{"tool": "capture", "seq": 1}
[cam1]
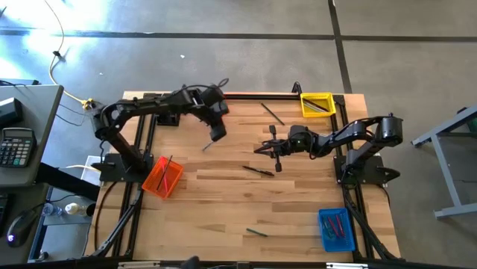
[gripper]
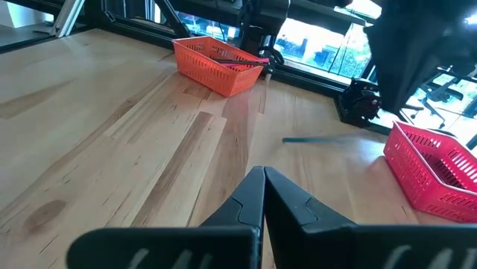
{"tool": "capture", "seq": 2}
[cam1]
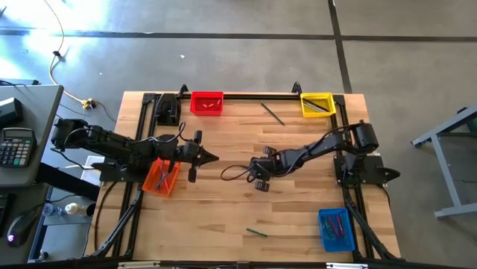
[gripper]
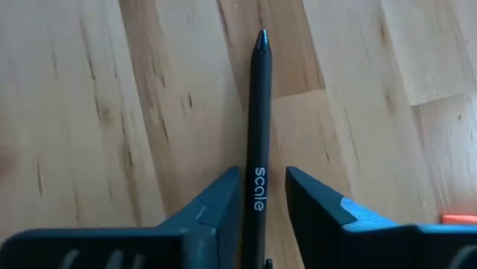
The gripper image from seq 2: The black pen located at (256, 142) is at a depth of 105 mm.
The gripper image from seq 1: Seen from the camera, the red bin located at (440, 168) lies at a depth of 398 mm.
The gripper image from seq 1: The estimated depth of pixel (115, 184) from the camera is 233 mm.
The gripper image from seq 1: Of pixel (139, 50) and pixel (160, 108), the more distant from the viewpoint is pixel (139, 50).
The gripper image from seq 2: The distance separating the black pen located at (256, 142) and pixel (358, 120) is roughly 55 mm.
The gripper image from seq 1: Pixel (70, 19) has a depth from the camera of 477 mm.
